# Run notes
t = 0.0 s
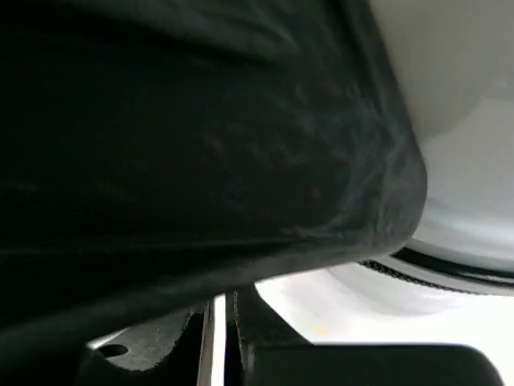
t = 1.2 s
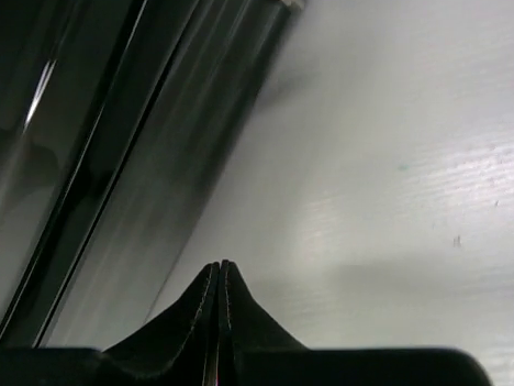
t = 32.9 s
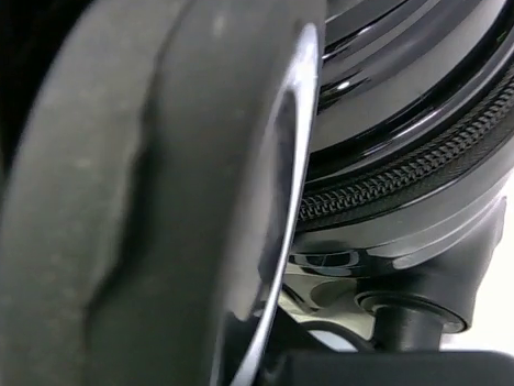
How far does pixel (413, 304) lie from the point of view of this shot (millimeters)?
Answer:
167 mm or so.
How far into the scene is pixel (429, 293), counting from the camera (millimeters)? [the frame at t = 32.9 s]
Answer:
Close to 164 mm.
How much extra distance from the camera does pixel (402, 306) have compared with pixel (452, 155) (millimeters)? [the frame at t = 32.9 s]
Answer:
53 mm behind.
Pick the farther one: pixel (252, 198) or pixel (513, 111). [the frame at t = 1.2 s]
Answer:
I'd go with pixel (252, 198).
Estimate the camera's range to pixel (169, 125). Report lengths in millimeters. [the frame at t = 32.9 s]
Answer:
The depth is 46 mm.
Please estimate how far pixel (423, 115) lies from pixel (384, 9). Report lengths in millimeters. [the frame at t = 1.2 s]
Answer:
That's roughly 64 mm.
